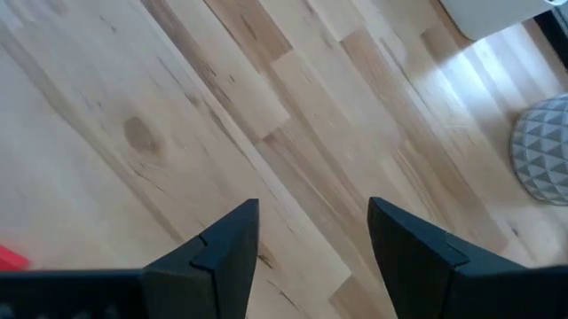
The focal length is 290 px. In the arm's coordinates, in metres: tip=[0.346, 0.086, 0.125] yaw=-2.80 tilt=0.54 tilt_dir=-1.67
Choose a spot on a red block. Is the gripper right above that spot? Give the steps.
Red block: pixel (14, 262)
Spot straight below the gripper: (261, 202)
Error right in the image ≈ -0.159 m
Error up in the image ≈ -0.037 m
Image right, in the arm's axes = (cos(yaw), sin(yaw)) = (cos(-2.80), sin(-2.80)) = (-0.942, -0.335)
Image up, in the arm's axes = (-sin(yaw), cos(yaw)) = (0.335, -0.942)
Move = error right · image right + error up · image up = -0.159 · (-0.942, -0.335) + (-0.037) · (0.335, -0.942) = (0.137, 0.088) m
Target = tip + move = (0.346, 0.086) + (0.137, 0.088) = (0.483, 0.174) m
Distance to move = √(0.137² + 0.088²) = 0.163 m
Lined up (within 0.02 m)? 0.163 ≥ 0.02, so no
